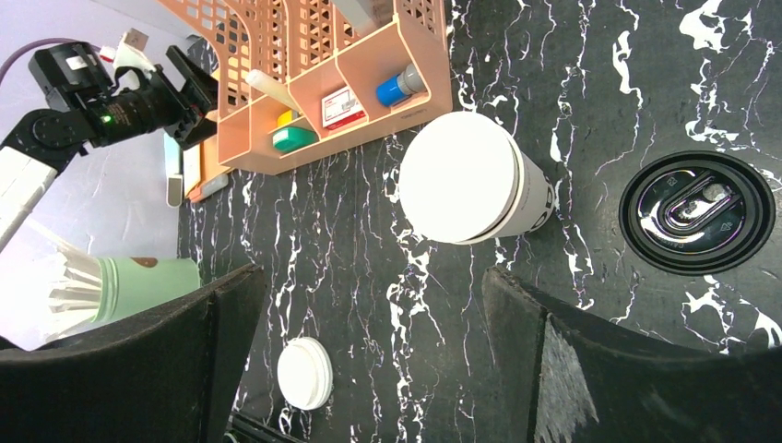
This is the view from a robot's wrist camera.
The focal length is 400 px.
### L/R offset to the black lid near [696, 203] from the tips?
22.1 cm right

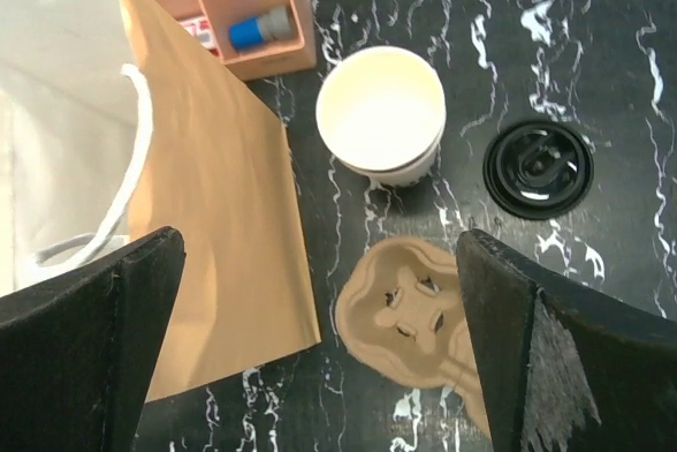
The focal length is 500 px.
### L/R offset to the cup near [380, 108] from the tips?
3.6 cm right

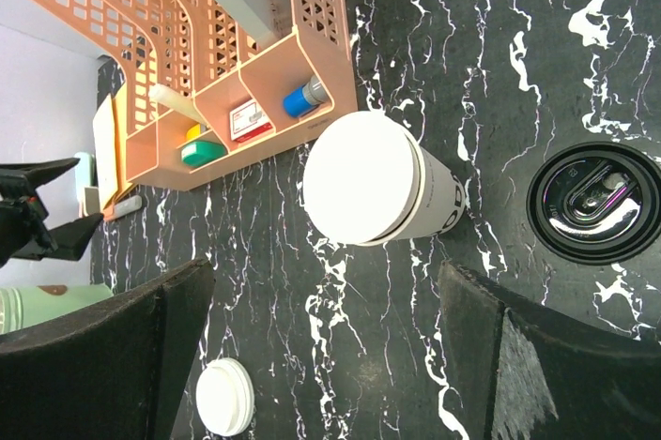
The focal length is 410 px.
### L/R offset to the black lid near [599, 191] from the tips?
18.7 cm right

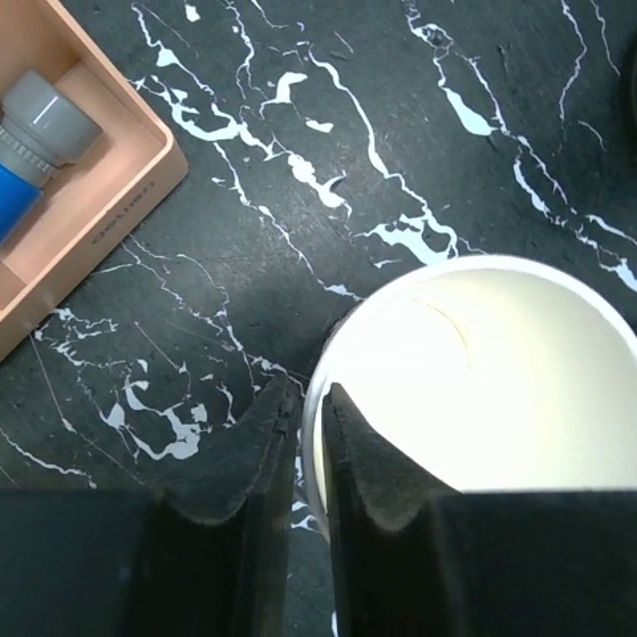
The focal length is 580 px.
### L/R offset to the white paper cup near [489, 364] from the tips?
5.9 cm right

